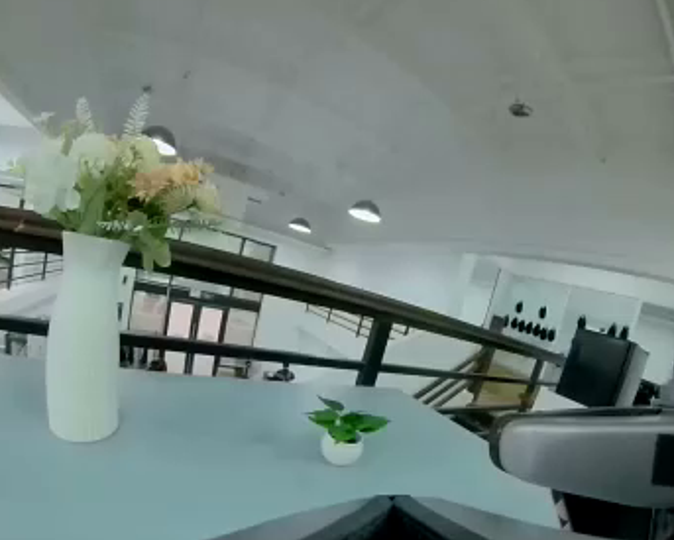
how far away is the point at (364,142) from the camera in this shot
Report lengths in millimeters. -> I'd estimate 4563 millimeters.
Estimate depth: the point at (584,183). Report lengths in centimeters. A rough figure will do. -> About 298 centimeters.
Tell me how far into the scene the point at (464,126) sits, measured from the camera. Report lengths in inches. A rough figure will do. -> The camera is 141 inches from the point at (464,126).
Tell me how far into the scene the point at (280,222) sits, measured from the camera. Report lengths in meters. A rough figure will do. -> Approximately 6.90 meters.
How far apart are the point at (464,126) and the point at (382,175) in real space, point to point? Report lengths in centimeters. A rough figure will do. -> It's about 181 centimeters.
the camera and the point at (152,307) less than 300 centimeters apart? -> nope
